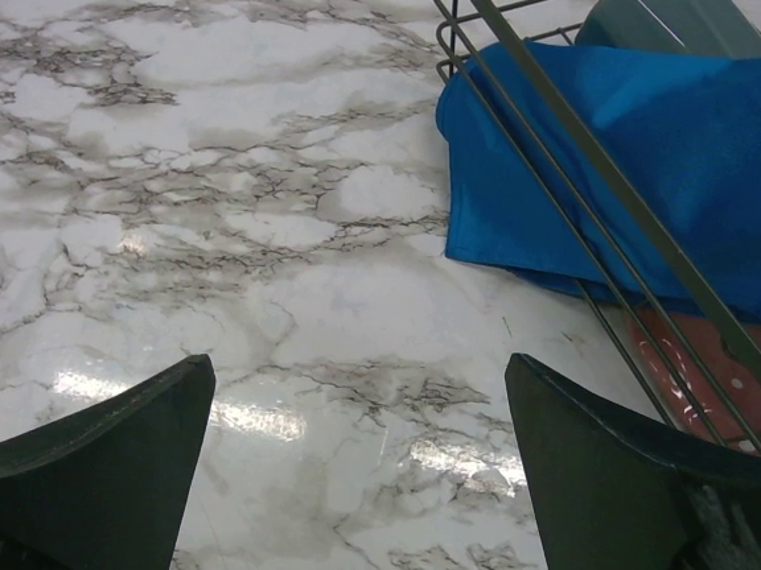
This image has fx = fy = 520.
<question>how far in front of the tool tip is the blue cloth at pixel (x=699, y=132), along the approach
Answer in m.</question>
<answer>0.100 m in the pointing direction.</answer>
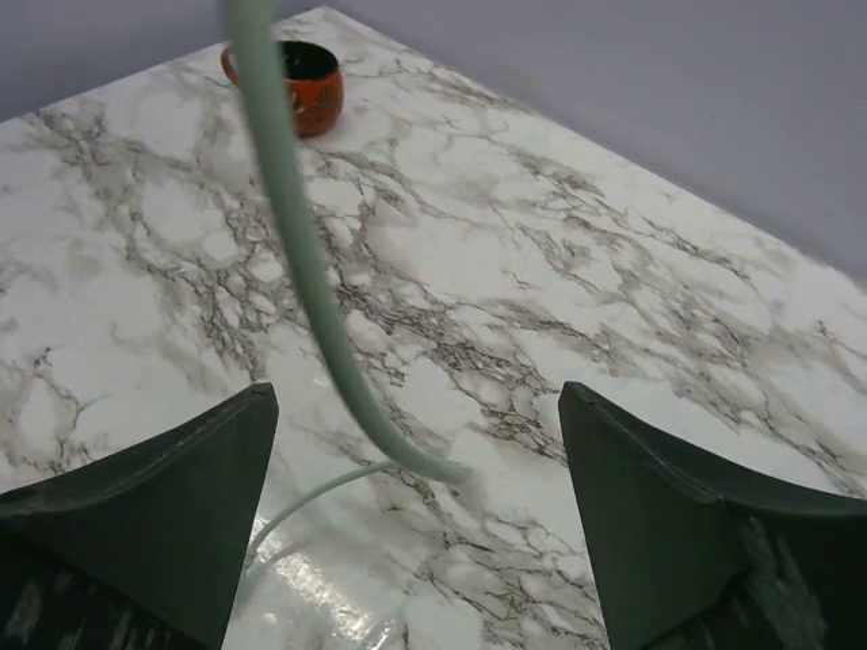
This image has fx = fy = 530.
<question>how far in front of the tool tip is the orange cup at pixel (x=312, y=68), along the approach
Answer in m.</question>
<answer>0.411 m in the pointing direction.</answer>
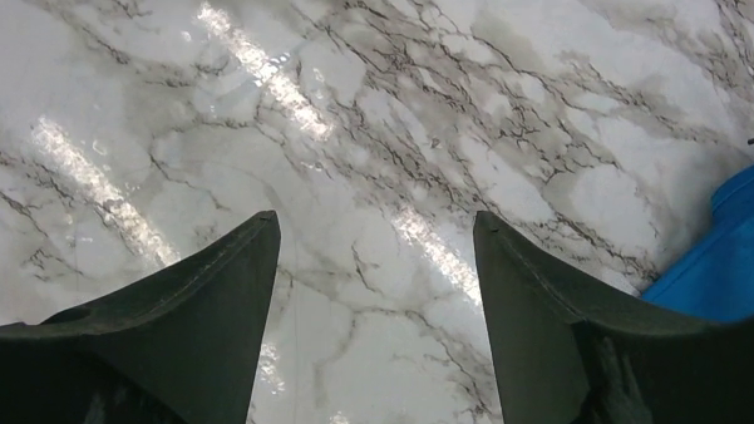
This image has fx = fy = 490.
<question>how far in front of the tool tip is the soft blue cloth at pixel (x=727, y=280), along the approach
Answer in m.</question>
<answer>0.041 m in the pointing direction.</answer>
